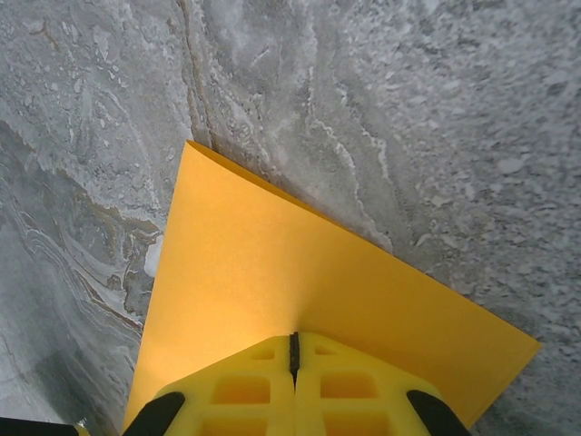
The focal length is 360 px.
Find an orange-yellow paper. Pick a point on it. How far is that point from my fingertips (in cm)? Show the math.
Where the fingertips would meet: pixel (295, 352), depth ≈ 9.3 cm
Orange-yellow paper: pixel (257, 268), depth ≈ 9.5 cm
Forward = object depth − fingertip depth = 9.5 − 9.3 = 0.2 cm
Right of the fingertips ≈ -1.0 cm
Down from the fingertips ≈ -2.2 cm
Total distance = √(forward² + right² + down²) = √(0.2² + (-1.0)² + (-2.2)²) = 2.4 cm
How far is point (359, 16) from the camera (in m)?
0.072
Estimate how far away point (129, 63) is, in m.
0.110
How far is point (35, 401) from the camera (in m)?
0.205
